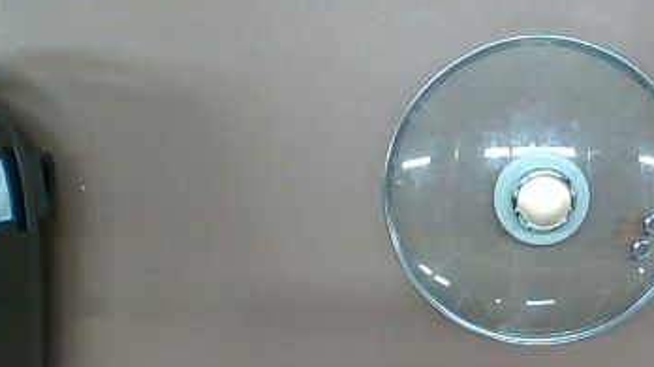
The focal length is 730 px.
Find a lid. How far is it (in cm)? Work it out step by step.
Location: (540, 166)
Endpoints: (539, 36), (539, 343)
Apparent size = 343 − 36 = 307 px
Actual size ≈ 23.9 cm
Distance = focal length × actual size ÷ apparent size = 730 × 23.9 ÷ 307 = 56.8 cm
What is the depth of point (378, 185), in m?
0.58
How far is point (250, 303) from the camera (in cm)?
59.6
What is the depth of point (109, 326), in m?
0.61
